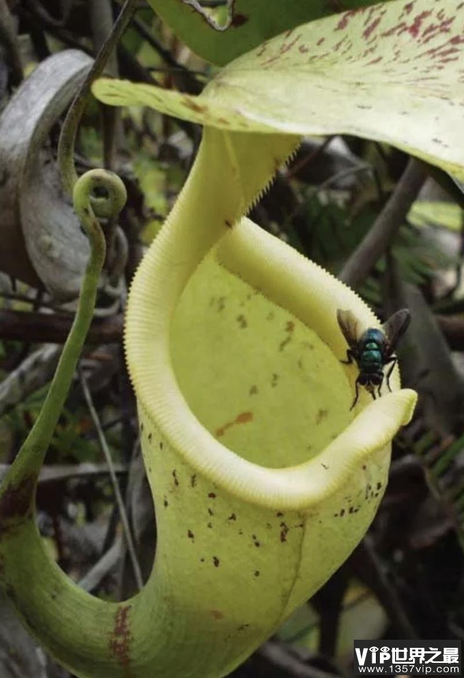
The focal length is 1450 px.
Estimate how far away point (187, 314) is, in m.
0.211
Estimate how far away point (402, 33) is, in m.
0.176
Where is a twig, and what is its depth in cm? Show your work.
Position in the image: (114, 482)
Edges: (79, 370), (140, 590)
Size in pixels = √((140 - 79)² + (590 - 370)²) = 228 px
Physical size ≈ 3.8 cm
Distance = focal length × physical size / size in pixels = 1450 × 3.8 / 228 = 24.2 cm
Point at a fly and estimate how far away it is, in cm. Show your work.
Position in the image: (372, 348)
Edges: (352, 409), (397, 310)
Size in pixels = √((397 - 352)² + (409 - 310)²) = 109 px
Physical size ≈ 1.5 cm
Distance = focal length × physical size / size in pixels = 1450 × 1.5 / 109 = 20.0 cm
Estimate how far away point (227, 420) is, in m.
0.220
